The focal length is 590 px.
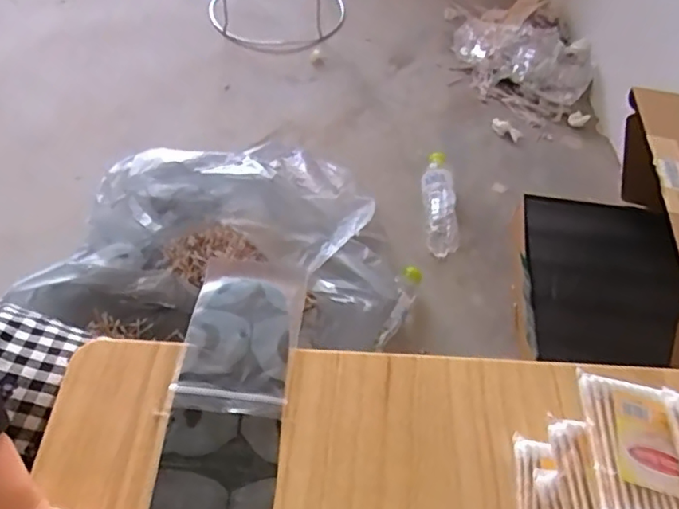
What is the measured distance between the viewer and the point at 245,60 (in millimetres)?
1408

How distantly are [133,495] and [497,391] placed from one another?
20.7 centimetres

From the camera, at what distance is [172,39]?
1496mm

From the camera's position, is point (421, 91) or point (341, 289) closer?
point (341, 289)

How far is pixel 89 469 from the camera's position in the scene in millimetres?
309

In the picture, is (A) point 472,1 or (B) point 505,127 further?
(A) point 472,1

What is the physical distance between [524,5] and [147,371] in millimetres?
1424

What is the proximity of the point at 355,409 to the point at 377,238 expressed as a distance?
2.228 ft

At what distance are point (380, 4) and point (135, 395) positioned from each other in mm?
1569

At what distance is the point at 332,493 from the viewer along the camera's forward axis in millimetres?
310

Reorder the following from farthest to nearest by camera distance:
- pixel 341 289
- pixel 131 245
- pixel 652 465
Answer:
pixel 131 245 > pixel 341 289 > pixel 652 465

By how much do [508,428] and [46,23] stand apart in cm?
168.5

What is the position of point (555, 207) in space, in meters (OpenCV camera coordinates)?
(0.380, -0.084, 1.041)

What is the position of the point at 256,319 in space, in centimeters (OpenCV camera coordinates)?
(-5.2, 4.0, 36.8)

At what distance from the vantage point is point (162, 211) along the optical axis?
909 mm

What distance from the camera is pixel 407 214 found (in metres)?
1.12

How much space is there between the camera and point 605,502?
0.25 meters

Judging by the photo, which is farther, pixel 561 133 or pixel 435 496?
pixel 561 133

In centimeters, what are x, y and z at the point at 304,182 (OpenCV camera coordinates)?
(-6.1, -12.7, 102.9)

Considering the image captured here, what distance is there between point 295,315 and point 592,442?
179 mm

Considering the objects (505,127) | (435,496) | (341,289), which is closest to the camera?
(435,496)

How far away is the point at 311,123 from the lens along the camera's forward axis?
4.243ft

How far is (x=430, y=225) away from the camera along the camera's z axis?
41.91 inches
